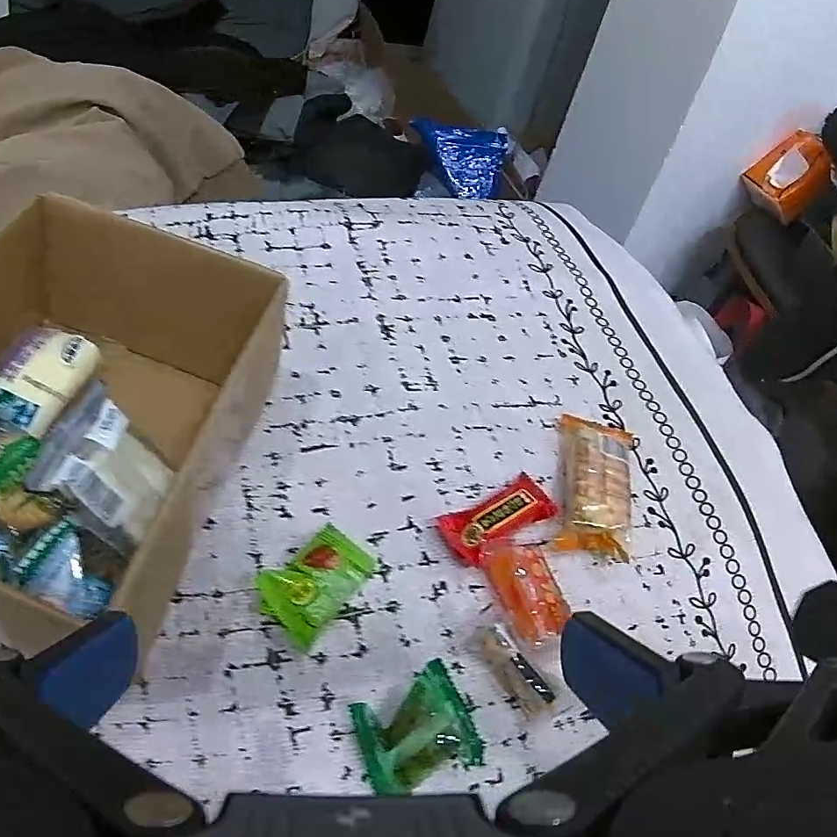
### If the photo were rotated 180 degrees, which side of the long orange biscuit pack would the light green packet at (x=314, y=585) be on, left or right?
right

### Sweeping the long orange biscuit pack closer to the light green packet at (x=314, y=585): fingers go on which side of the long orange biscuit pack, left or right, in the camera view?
right

